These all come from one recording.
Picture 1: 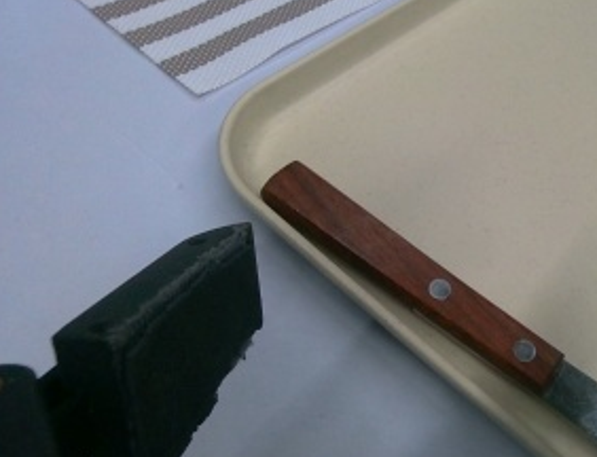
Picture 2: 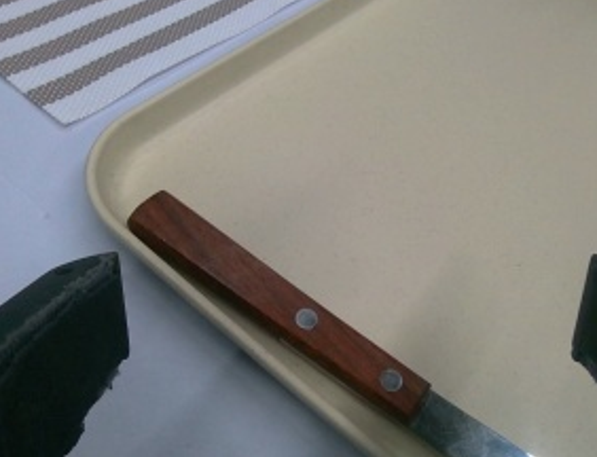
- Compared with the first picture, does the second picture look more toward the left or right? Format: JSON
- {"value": "right"}
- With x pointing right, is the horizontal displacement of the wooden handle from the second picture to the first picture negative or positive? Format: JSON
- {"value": "positive"}
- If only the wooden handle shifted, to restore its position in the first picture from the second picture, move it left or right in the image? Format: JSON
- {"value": "right"}
